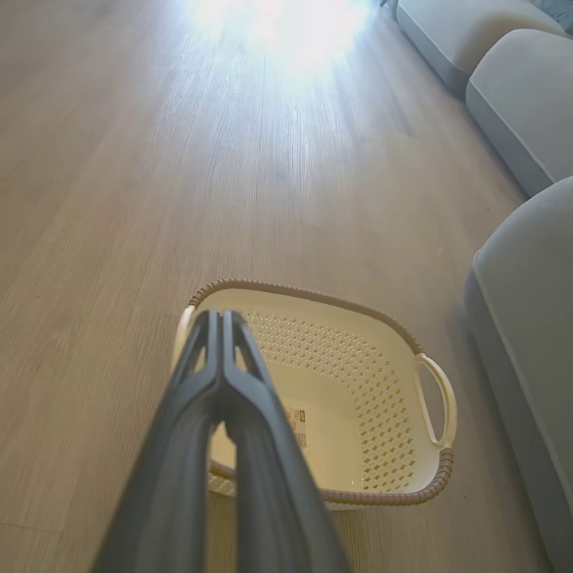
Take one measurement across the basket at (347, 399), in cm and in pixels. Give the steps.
Physical size: about 30.5 cm
Endpoints: (223, 280), (441, 490)
Size in pixels = sqrt((441 - 223)^2 + (490 - 280)^2) = 303 px
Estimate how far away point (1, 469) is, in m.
0.431
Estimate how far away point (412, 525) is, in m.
0.485
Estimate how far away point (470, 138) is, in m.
1.391
